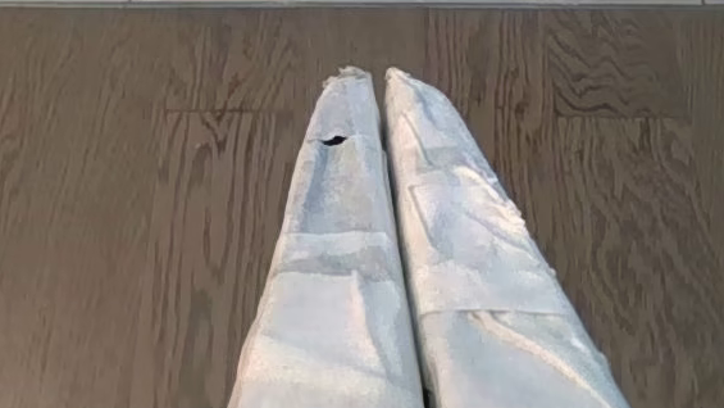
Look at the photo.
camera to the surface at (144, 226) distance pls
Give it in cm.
77.5 cm
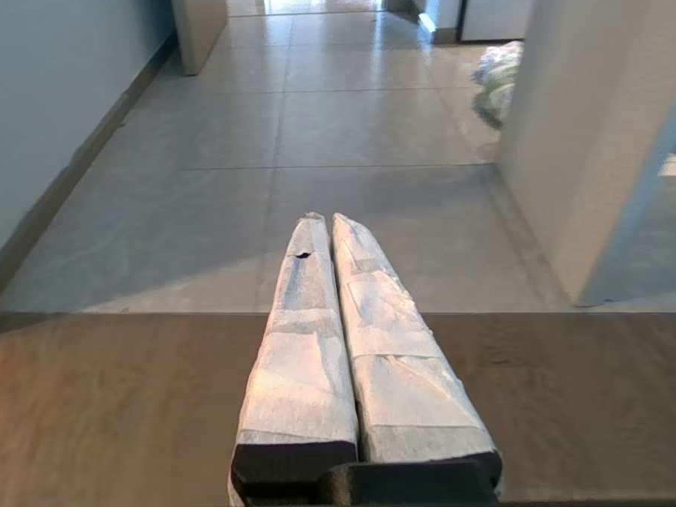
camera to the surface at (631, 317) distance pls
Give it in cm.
106.5 cm
